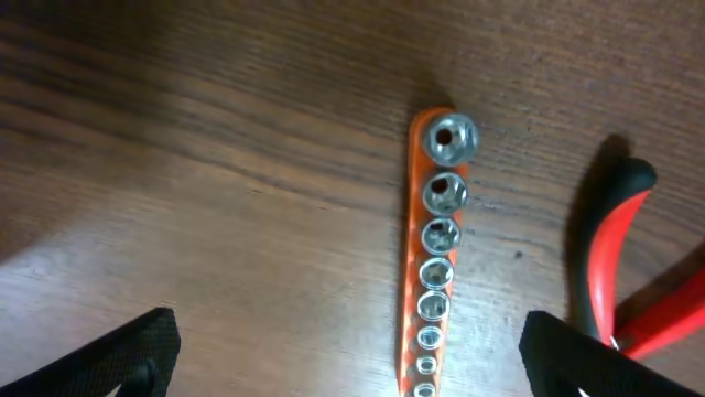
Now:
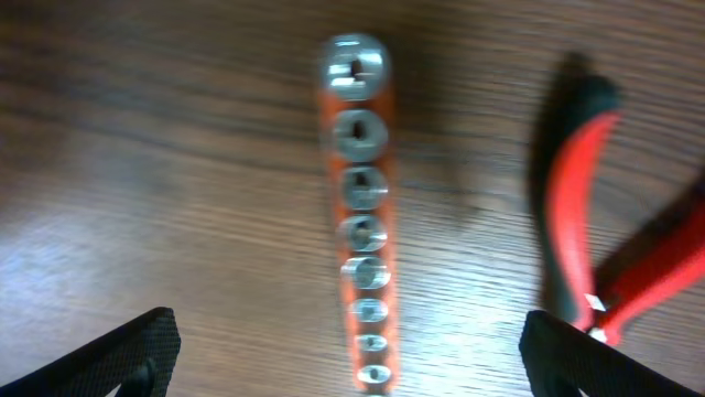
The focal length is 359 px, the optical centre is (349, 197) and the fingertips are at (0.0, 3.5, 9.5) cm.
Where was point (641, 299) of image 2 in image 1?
[652, 340]
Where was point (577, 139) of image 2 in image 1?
[618, 208]
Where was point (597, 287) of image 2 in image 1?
[615, 327]
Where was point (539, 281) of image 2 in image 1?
[564, 319]
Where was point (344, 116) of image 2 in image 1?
[434, 176]
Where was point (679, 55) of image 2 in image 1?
[701, 146]
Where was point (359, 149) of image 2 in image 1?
[442, 203]
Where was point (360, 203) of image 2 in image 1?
[436, 247]
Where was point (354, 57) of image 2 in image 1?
[447, 129]
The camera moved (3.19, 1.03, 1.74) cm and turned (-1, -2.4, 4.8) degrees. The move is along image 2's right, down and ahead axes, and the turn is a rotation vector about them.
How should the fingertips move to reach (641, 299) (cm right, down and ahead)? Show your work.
Match in image 1: (652, 340)
Lens distortion: small
With the camera's turn undone = (652, 340) rotated by (1, 2.4, -4.8) degrees = (688, 311)
Shift in x = 688 - 641 = 47 px
Pixels from centre = 688 - 349 = 339 px
Depth = (focal length · move right - pixels from centre · move ahead) / shift = (359 · 3.19 - 339 · 1.74) / 47 = (1145.21 - 589.86) / 47 = 555.35 / 47 = 11.8 cm
Right of the camera = (x - centre x) · depth / focal length = (641 - 349) · 11.8 / 359 = 9.6 cm
Down from the camera = (y - centre y) · depth / focal length = (299 - 197) · 11.8 / 359 = 3.4 cm
From the fingertips = (right, down, depth) - fingertips = (9.6, 3.4, 11.8) - (0.0, 3.5, 9.5) = (9.6, -0.1, 2.3) cm
Between the fingers? no
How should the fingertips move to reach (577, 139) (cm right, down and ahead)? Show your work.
Match in image 1: (618, 208)
Lens distortion: small
With the camera's turn undone = (618, 208) rotated by (1, 2.4, -4.8) degrees = (642, 178)
Shift in x = 642 - 577 = 65 px
Pixels from centre = 642 - 349 = 293 px
Depth = (focal length · move right - pixels from centre · move ahead) / shift = (359 · 3.19 - 293 · 1.74) / 65 = (1145.21 - 509.82) / 65 = 635.39 / 65 = 9.8 cm
Right of the camera = (x - centre x) · depth / focal length = (577 - 349) · 9.8 / 359 = 6.2 cm
Down from the camera = (y - centre y) · depth / focal length = (139 - 197) · 9.8 / 359 = -1.6 cm
From the fingertips = (right, down, depth) - fingertips = (6.2, -1.6, 9.8) - (0.0, 3.5, 9.5) = (6.2, -5.1, 0.3) cm
Between the fingers? no
